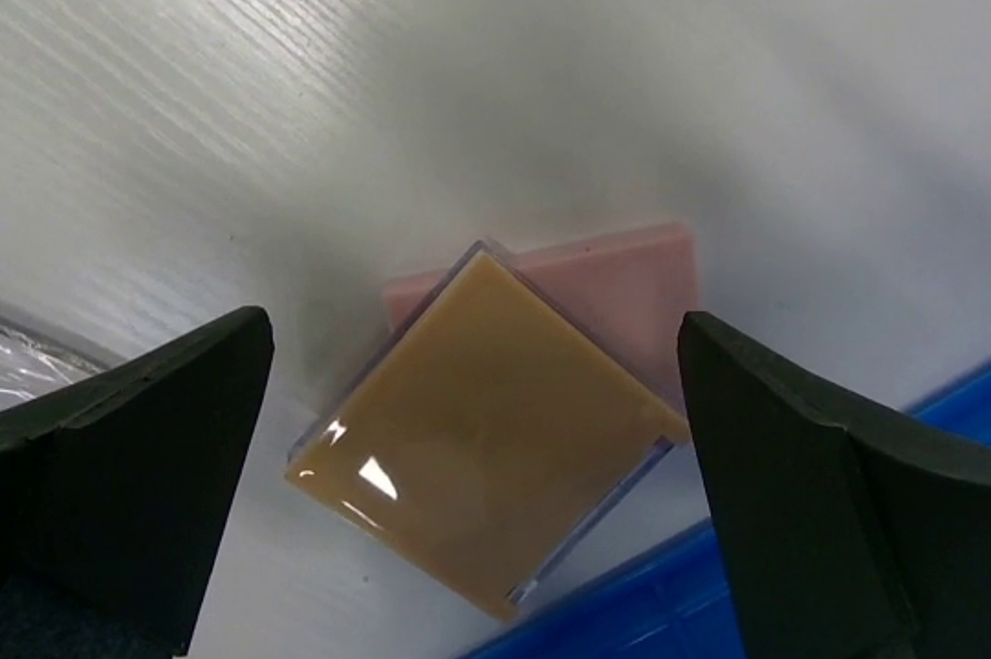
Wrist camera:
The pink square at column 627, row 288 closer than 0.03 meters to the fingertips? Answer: nope
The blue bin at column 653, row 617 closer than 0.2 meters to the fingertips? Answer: yep
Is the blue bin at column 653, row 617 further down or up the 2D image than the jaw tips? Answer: down
